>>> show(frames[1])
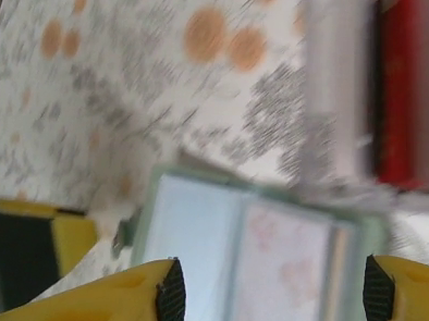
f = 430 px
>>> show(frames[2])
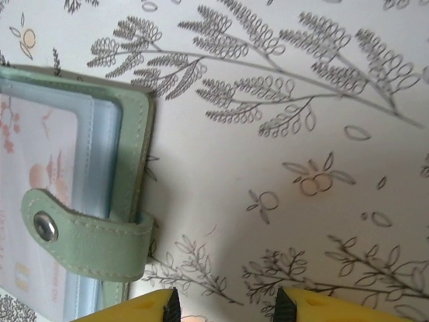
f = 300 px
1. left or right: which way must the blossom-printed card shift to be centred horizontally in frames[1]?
left
